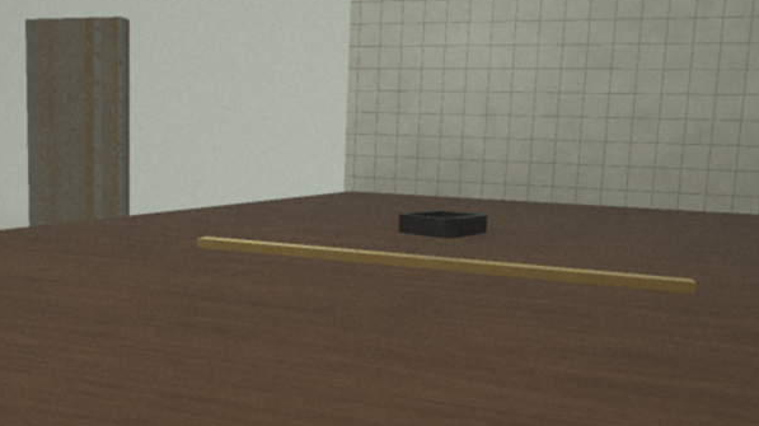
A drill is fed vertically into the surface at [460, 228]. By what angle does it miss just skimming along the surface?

Approx. 0 degrees.

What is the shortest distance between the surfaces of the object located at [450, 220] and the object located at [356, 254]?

Approx. 13 cm.

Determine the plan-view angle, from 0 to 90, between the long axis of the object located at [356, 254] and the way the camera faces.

Approx. 74 degrees.

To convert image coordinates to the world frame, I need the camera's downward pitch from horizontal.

Approx. 5 degrees.

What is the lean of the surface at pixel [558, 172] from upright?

Approx. 0 degrees.

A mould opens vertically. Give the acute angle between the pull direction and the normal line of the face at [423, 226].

Approx. 90 degrees.

